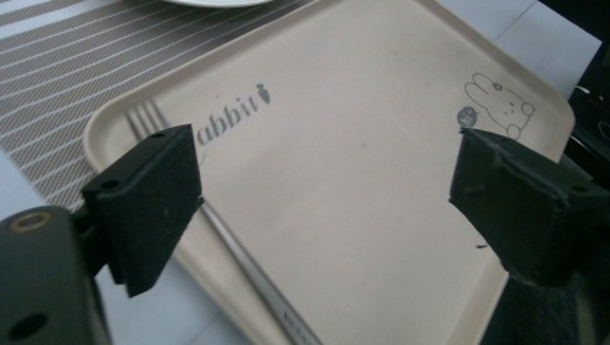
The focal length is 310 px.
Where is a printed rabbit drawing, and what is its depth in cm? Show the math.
Pixel: (510, 111)
Endpoints: (474, 75), (525, 125)
Span in pixels = sqrt((525 - 474)^2 + (125 - 75)^2) = 71 px
True span ≈ 7.2 cm
Distance = focal length * true span / span in pixels = 310 * 7.2 / 71 = 31.4 cm
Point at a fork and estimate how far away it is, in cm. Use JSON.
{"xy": [147, 120], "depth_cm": 21.1}
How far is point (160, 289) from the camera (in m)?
0.169
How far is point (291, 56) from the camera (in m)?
0.272
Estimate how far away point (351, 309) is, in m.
0.187
